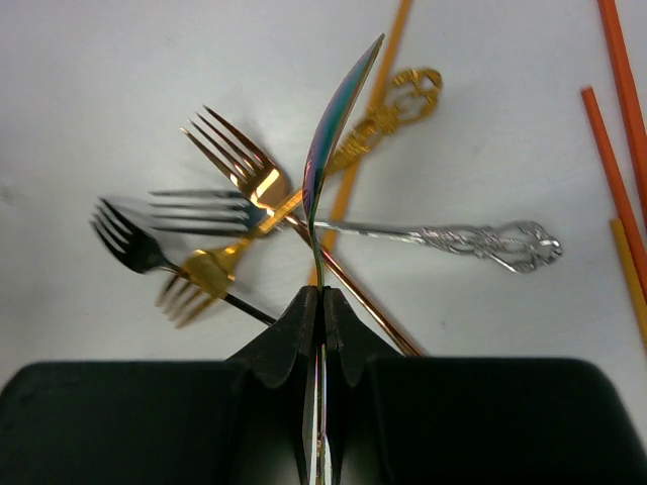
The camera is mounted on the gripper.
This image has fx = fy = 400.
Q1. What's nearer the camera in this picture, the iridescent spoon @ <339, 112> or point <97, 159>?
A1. iridescent spoon @ <339, 112>

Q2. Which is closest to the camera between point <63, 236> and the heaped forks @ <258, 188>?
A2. heaped forks @ <258, 188>

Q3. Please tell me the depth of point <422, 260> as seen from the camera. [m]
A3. 0.206

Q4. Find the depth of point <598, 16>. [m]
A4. 0.179

